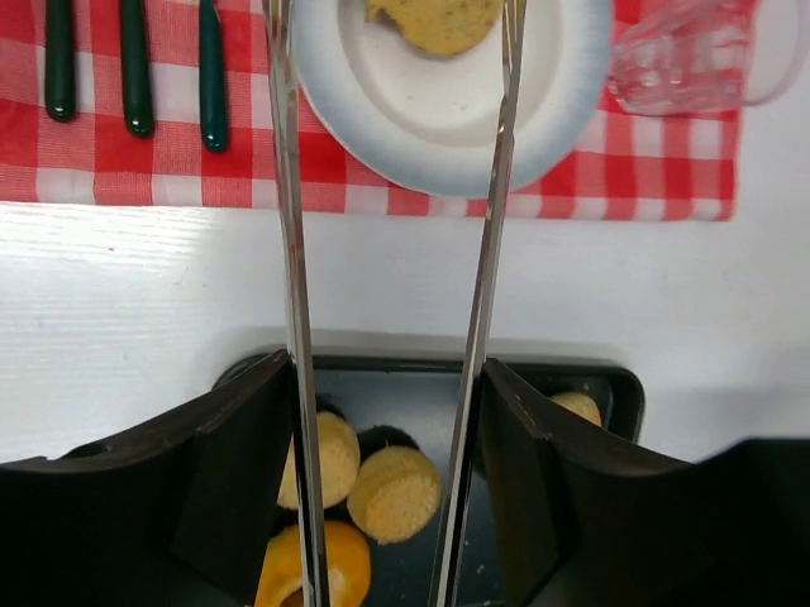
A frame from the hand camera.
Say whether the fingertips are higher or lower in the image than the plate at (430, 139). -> lower
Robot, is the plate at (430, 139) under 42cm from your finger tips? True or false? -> true
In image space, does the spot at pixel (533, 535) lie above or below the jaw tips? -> below
